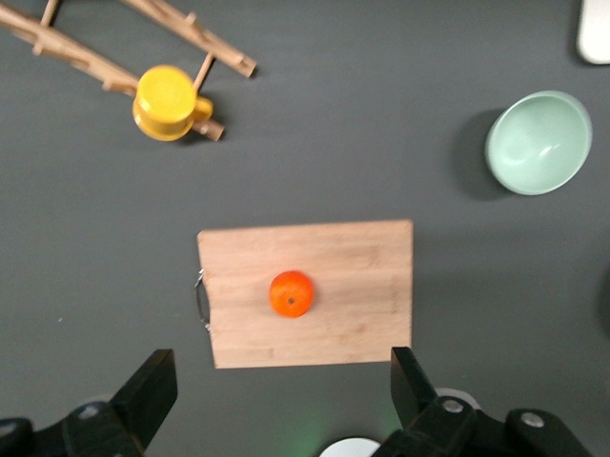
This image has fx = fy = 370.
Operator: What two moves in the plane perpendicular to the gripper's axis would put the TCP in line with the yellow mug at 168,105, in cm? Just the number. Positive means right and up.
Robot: (-15.6, 18.9)
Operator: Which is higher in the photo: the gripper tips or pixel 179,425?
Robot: The gripper tips
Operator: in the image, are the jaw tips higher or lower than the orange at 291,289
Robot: Lower
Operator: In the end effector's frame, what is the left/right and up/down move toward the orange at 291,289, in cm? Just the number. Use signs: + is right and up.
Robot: (-1.5, -5.3)
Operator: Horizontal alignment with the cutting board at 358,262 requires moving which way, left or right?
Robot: right
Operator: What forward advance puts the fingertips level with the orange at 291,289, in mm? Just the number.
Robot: 369
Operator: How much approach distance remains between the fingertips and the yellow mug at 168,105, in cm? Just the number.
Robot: 28.9
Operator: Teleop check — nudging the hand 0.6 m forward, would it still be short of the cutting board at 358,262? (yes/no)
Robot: No
